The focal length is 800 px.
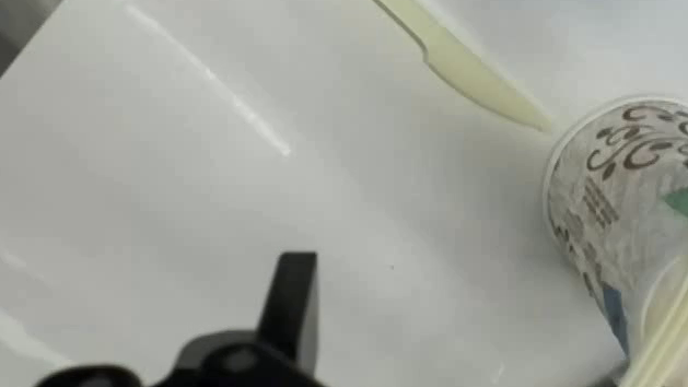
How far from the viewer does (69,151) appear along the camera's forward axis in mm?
374

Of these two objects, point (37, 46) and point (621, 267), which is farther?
point (37, 46)

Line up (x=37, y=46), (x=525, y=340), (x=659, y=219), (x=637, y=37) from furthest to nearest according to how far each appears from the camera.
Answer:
(x=525, y=340) > (x=37, y=46) > (x=637, y=37) > (x=659, y=219)

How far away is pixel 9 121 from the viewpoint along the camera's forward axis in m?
0.373

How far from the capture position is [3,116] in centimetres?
37.2

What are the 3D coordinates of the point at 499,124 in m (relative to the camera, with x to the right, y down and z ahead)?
(0.068, -0.030, 0.349)

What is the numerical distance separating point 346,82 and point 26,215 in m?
0.168

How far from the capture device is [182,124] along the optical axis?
36.4 centimetres

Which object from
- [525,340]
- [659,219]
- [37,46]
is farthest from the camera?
[525,340]

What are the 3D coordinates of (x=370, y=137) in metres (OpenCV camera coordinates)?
(0.012, -0.025, 0.357)

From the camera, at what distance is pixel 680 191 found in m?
0.264

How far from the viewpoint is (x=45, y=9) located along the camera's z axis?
35.2 cm

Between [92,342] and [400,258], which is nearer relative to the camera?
[400,258]

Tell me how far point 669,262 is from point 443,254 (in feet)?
0.472

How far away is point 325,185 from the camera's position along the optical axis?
0.368m

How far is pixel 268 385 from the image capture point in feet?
0.362

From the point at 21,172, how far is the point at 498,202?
0.222 meters

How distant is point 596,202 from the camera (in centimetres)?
30.0

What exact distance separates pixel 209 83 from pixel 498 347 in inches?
7.38

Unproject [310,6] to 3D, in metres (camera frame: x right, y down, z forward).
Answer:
(-0.014, -0.078, 0.337)

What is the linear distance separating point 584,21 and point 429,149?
3.33 inches

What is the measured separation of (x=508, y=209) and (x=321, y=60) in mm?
108

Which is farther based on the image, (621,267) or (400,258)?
(400,258)
